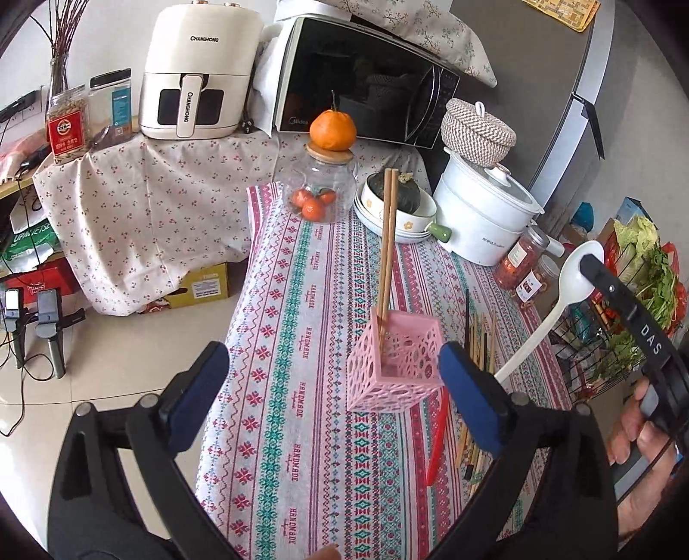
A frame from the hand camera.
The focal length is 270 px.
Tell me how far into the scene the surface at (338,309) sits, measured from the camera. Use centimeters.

Roughly 35.0 cm.

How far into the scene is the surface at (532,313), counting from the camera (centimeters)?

Roughly 45.4 cm.

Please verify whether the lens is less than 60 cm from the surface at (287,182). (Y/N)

Y.

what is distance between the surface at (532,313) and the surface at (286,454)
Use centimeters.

Roughly 54.9 cm.

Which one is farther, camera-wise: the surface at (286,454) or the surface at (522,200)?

The surface at (522,200).

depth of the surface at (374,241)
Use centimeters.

Roughly 47.5 cm.

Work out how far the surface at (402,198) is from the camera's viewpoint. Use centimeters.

Roughly 43.7 cm.

